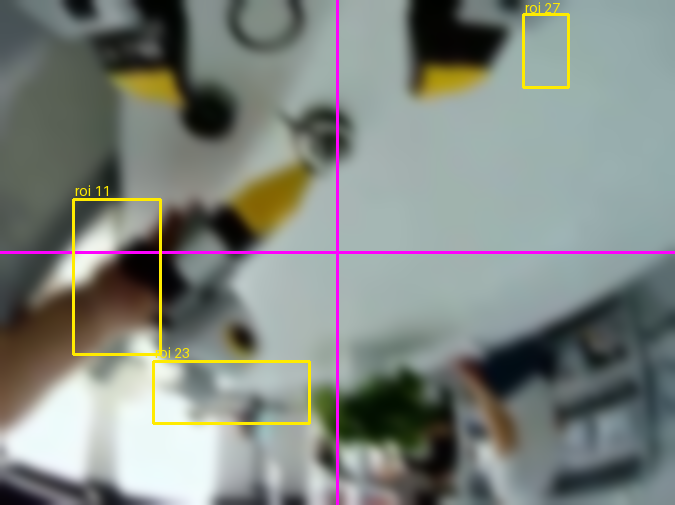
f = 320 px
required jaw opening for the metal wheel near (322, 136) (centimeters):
3
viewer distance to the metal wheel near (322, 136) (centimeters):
23
